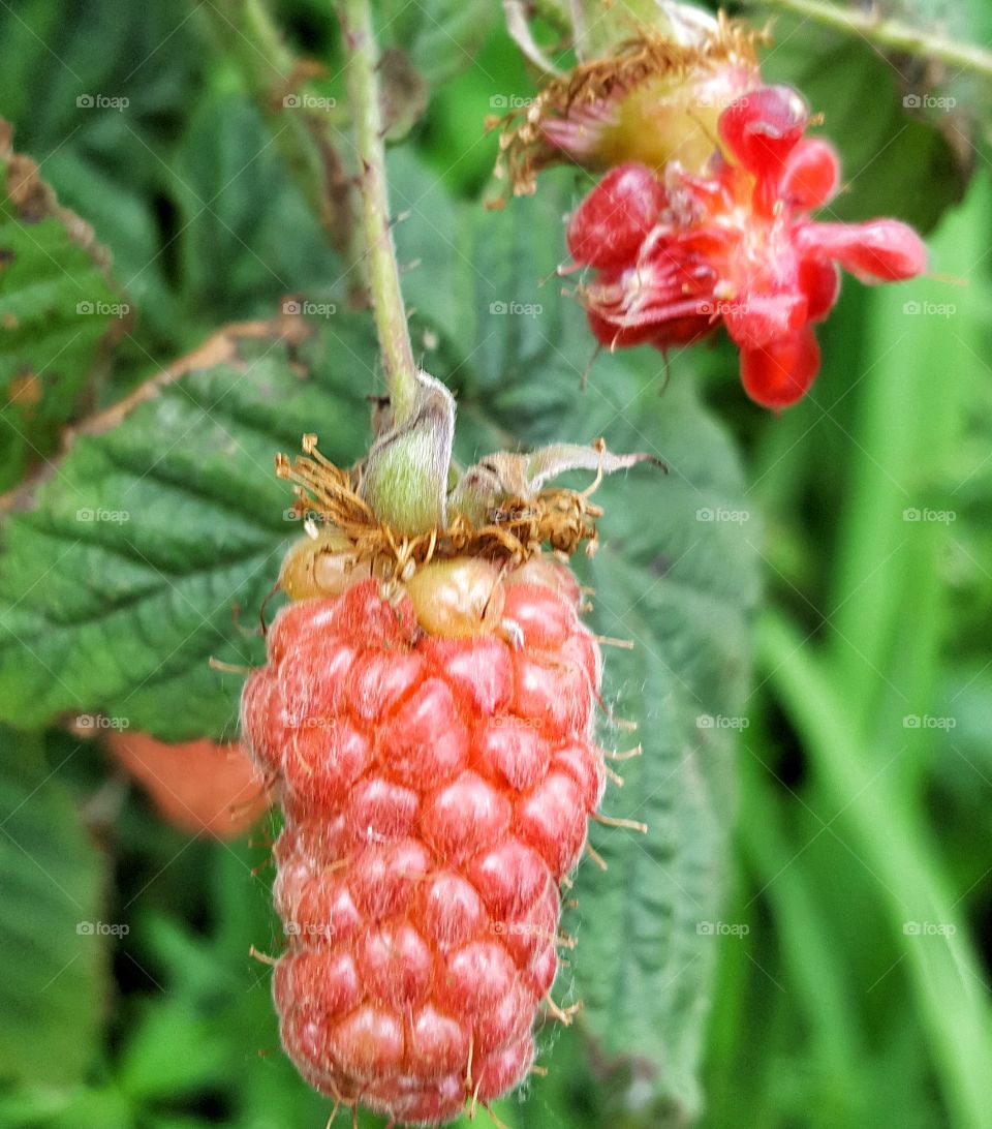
- Is point (693, 868) more in the foreground than the wild raspberry seen at (423, 821)?
- no
- Please compare the red berry cluster seen at (734, 248) and point (886, 145) and say which is nearer to the camera.
- the red berry cluster seen at (734, 248)
- How long would a straight line from the red berry cluster seen at (734, 248) to the wild raspberry seen at (423, 821) be?
- 3.9 cm
- What's the straight distance from point (886, 145) over to point (636, 171)?
- 3.2 cm
- what's the real distance point (80, 642) to point (693, 868)
- 4.5 cm
- From this vantage point, how far off is point (80, 642)?
- 11.7 cm
- Say the depth of point (636, 171).
- 10.8 cm
